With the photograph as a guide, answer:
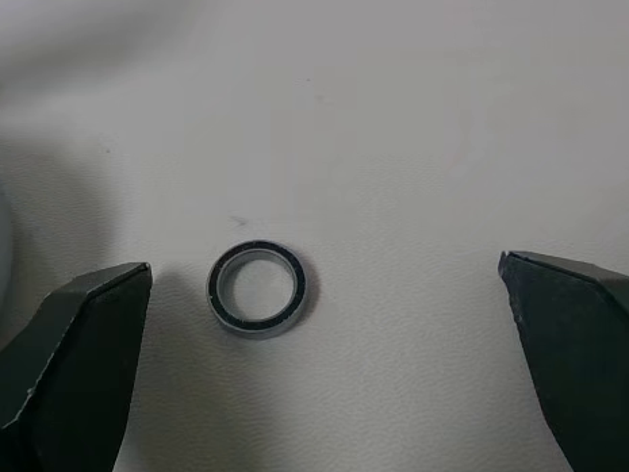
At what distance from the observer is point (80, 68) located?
0.431 ft

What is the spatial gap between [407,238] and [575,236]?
0.03 meters

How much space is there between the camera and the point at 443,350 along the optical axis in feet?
0.33

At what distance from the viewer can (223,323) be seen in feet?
0.33

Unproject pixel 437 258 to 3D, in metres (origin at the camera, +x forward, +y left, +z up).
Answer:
(0.110, -0.024, -0.004)

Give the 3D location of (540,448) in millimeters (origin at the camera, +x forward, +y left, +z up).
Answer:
(94, -37, -35)

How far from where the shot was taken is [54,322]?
0.220 ft

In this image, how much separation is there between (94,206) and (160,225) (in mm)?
16

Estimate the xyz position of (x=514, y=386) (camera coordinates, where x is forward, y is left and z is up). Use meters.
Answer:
(0.098, -0.035, -0.026)

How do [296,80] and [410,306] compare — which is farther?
[296,80]

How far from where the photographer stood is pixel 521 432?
0.10 meters

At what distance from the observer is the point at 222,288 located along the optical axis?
105 millimetres

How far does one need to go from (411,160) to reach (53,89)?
0.09 m

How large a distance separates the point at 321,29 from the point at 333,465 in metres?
0.10

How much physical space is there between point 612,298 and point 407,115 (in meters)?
0.06

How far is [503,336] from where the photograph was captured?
0.10 m

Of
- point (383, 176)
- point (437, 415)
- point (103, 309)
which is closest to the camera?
point (103, 309)

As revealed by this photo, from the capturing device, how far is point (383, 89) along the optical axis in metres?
0.13

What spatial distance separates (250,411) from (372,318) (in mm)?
28

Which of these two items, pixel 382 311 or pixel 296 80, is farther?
pixel 296 80

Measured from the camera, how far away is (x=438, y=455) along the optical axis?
3.64 inches

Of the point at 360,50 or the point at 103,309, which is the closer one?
the point at 103,309

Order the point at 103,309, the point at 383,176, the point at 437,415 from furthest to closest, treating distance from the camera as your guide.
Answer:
the point at 383,176 > the point at 437,415 > the point at 103,309
